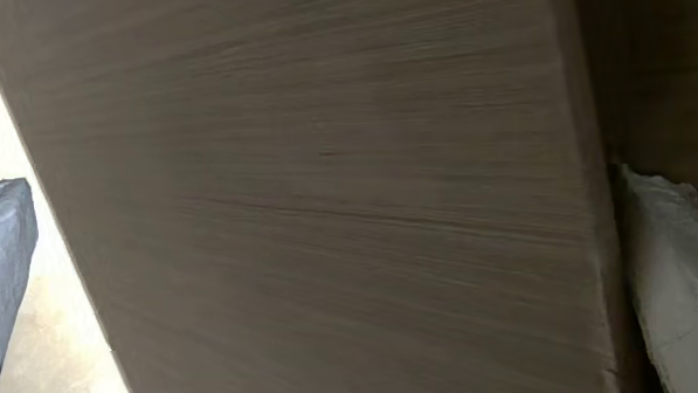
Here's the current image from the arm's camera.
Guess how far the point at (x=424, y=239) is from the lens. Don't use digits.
Fourteen centimetres.

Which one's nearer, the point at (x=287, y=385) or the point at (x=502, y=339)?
The point at (x=502, y=339).

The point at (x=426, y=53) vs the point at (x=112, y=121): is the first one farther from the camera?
No.

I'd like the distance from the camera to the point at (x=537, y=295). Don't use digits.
Twelve centimetres.

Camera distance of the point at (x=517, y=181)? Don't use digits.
Twelve centimetres.

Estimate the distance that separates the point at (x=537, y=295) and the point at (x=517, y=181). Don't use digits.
Two centimetres.

